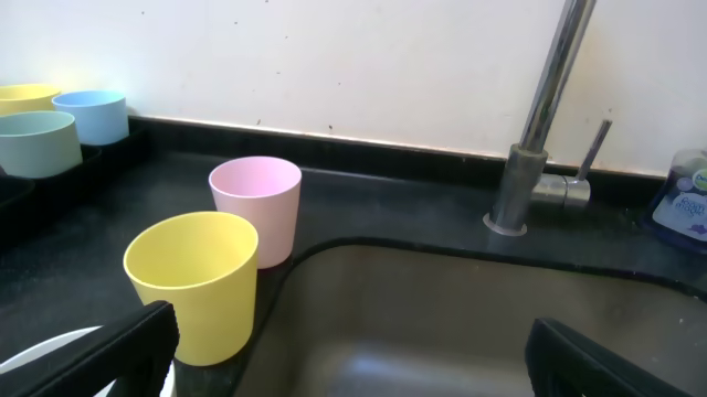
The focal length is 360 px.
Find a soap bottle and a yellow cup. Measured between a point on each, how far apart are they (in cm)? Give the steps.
Soap bottle: pixel (676, 214), depth ≈ 39.8 cm
Yellow cup: pixel (190, 260), depth ≈ 25.7 cm
Difference across the image ≈ 47.6 cm
Depth difference = 39.8 - 25.7 = 14.1 cm
Total distance = sqrt(difference across the image^2 + depth difference^2) = sqrt(47.6^2 + 14.1^2) = 49.6 cm
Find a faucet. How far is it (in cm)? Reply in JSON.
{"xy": [528, 185], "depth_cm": 37.0}
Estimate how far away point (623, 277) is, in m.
0.36
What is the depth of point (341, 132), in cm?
48.2
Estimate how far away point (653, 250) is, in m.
0.39
